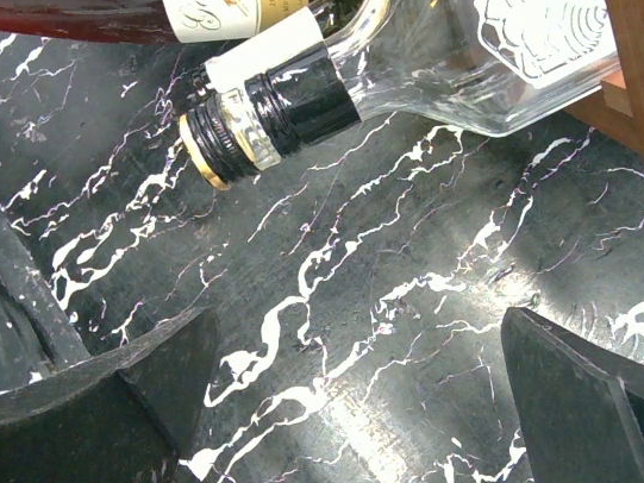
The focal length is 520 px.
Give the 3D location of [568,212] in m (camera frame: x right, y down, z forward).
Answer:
(0.137, -0.016, 0.277)

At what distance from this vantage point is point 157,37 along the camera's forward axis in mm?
323

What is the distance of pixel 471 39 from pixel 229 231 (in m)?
0.228

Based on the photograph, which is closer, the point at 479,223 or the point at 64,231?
the point at 479,223

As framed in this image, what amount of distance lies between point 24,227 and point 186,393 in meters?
0.330

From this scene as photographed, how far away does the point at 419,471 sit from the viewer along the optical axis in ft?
0.887

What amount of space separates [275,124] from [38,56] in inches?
14.15

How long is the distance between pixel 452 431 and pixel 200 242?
0.195 metres

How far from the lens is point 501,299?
0.278m

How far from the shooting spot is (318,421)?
0.963ft

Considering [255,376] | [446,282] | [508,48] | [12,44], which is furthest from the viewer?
[12,44]

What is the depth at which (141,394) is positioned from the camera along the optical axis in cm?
10.0

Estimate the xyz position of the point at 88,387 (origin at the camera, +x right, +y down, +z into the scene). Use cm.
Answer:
(-3.9, 2.4, 8.9)

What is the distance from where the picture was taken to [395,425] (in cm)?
28.0

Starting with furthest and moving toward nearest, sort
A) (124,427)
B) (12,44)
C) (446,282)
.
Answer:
1. (12,44)
2. (446,282)
3. (124,427)

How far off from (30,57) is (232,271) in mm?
264

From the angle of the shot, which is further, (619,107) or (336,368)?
(336,368)

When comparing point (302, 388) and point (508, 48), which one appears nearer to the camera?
point (508, 48)

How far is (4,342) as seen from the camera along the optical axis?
1.245 ft

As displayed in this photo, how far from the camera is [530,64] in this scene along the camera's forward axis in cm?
14.2

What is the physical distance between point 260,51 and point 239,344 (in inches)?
6.68

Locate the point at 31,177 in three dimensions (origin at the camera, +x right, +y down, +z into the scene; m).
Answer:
(-0.216, -0.047, 0.404)

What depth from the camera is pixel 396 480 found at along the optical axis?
273 millimetres
